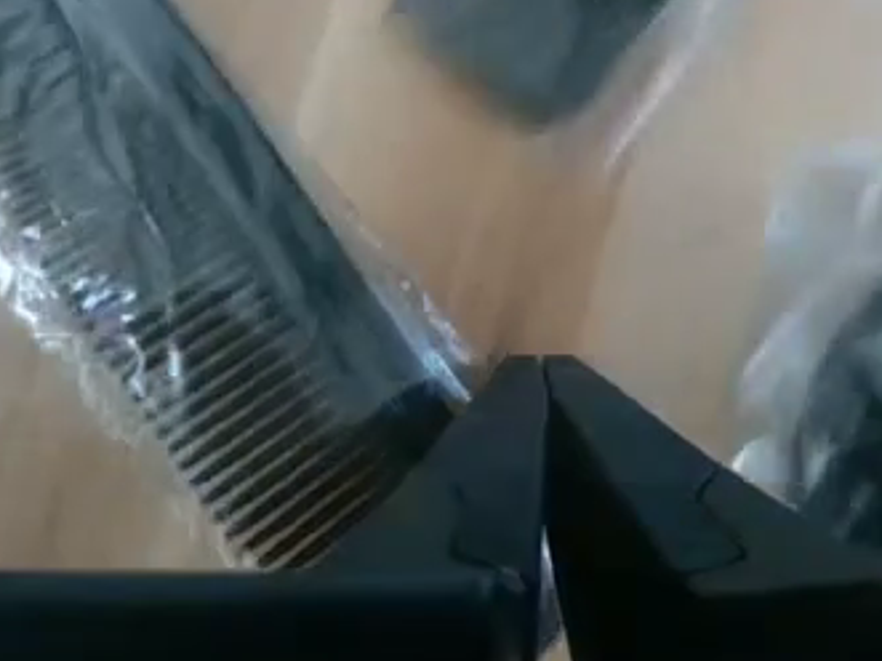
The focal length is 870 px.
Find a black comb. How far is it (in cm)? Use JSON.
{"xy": [179, 251], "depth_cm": 10.5}
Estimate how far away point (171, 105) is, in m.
0.107
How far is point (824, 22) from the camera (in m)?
0.118
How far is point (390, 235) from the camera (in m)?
0.110
